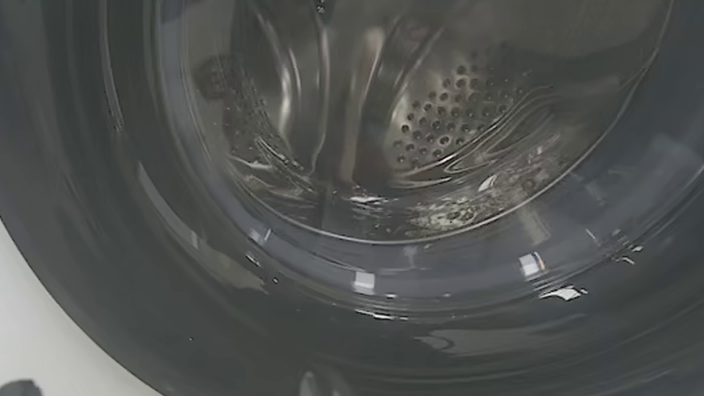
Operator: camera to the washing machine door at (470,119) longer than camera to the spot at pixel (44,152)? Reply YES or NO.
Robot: YES
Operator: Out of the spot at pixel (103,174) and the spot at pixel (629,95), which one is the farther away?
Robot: spot at pixel (629,95)
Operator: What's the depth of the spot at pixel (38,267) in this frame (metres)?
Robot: 0.343
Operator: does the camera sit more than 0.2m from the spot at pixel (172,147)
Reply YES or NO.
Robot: YES
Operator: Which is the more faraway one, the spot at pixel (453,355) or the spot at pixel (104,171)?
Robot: spot at pixel (453,355)
